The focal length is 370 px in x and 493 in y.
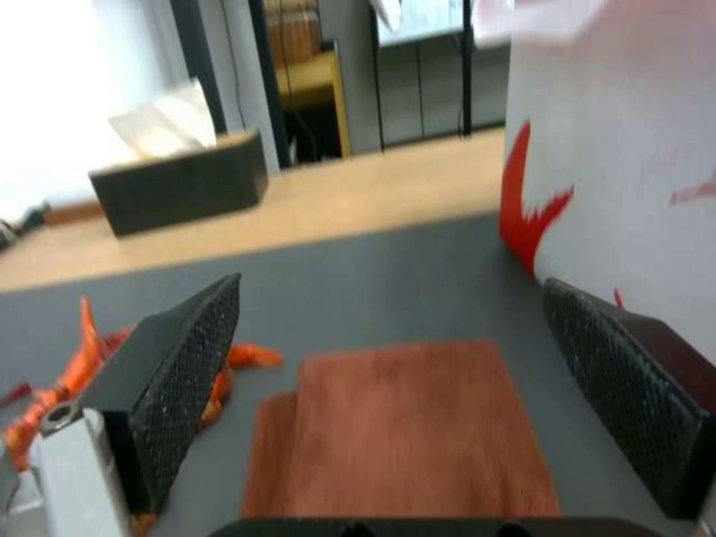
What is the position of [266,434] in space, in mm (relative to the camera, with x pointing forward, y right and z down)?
(218, -56, 75)

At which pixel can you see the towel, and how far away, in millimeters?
[403,433], 196 millimeters

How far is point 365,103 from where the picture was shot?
2571mm

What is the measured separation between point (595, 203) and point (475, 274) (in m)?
0.14

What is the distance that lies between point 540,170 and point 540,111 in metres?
0.03

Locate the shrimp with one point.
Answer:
[45, 406]

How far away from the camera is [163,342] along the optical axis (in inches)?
3.26

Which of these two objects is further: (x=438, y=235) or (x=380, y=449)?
(x=438, y=235)

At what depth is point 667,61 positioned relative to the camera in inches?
5.46

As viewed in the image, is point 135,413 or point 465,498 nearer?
point 135,413

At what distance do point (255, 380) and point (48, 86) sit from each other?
2.050 ft

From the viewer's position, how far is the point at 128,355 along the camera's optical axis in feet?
0.26

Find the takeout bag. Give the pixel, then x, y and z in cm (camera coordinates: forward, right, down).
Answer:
(618, 150), at (16.8, 12.1, -4.2)

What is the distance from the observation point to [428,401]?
211 mm

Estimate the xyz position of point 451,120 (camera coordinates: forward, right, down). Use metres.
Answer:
(2.609, 0.661, -0.802)

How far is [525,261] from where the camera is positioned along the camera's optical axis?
305 mm

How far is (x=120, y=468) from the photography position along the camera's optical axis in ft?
0.23

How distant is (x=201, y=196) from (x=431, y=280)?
382 mm

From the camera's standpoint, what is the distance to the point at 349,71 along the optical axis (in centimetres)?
248.3

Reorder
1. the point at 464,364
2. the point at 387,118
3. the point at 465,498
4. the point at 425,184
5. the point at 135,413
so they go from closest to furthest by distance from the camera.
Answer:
1. the point at 135,413
2. the point at 465,498
3. the point at 464,364
4. the point at 425,184
5. the point at 387,118
